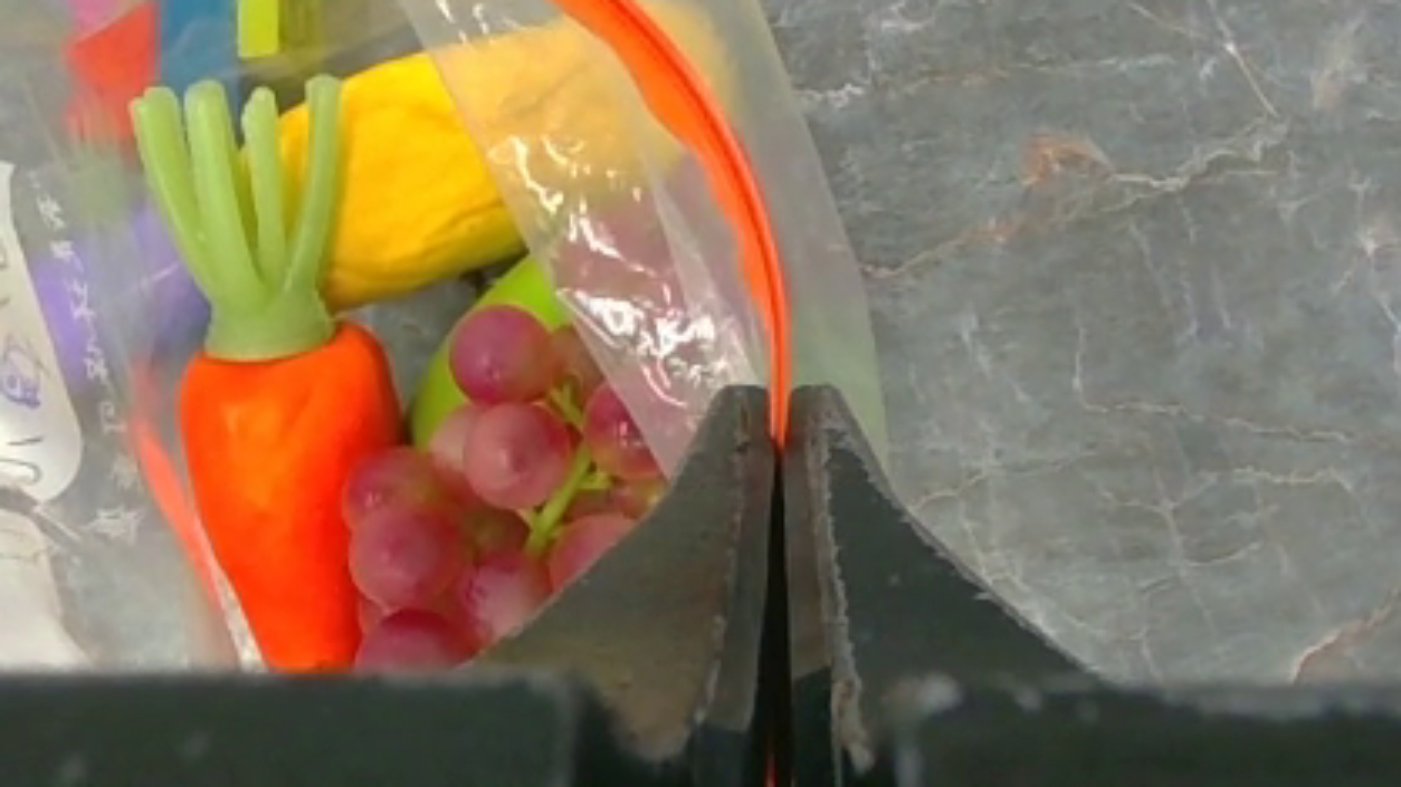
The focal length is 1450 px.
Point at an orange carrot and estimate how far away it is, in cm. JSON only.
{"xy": [286, 380], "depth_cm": 27.3}
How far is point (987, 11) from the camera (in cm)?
36.8
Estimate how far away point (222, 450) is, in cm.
27.2
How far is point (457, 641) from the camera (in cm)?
25.5
